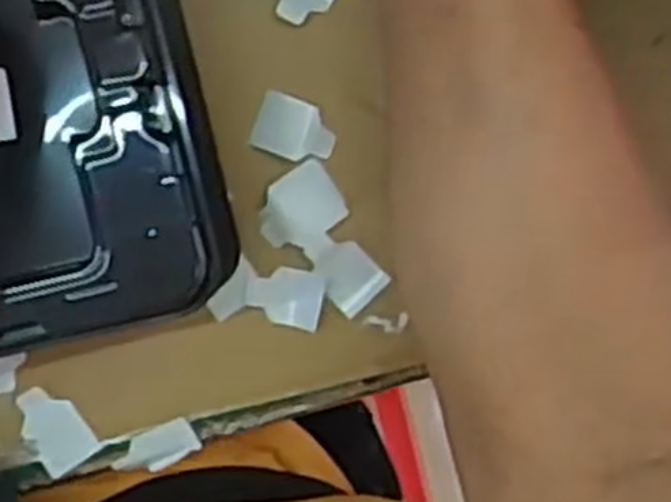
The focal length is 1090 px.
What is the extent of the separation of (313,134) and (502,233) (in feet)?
0.26

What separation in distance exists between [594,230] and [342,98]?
101 mm

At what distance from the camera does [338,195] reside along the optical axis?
1.091 ft

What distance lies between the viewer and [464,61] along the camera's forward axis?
0.27 metres

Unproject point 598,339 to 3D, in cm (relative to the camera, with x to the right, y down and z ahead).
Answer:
(6.4, 2.2, 26.3)

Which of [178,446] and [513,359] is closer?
[513,359]

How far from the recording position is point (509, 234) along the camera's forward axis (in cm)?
27.5

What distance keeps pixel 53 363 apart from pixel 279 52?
4.60 inches

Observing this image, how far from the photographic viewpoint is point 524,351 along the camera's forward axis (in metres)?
0.28

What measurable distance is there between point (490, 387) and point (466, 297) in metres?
0.03

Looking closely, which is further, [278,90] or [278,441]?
[278,441]

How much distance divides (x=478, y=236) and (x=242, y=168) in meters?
0.09

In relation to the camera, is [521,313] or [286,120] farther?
[286,120]

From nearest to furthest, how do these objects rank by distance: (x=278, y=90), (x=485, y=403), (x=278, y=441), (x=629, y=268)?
(x=629, y=268) → (x=485, y=403) → (x=278, y=90) → (x=278, y=441)

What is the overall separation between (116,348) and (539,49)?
0.521 feet

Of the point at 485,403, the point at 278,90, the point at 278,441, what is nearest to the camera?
the point at 485,403

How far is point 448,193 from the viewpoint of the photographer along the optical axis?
286mm

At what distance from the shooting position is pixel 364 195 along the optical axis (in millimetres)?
332

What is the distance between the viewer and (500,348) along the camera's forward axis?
282mm

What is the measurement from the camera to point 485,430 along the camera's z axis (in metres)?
0.29

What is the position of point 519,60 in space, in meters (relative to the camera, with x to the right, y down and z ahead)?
(0.046, -0.048, 0.269)

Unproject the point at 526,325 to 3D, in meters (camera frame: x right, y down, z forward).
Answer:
(0.049, 0.019, 0.275)

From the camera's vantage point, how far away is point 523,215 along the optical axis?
27.2cm
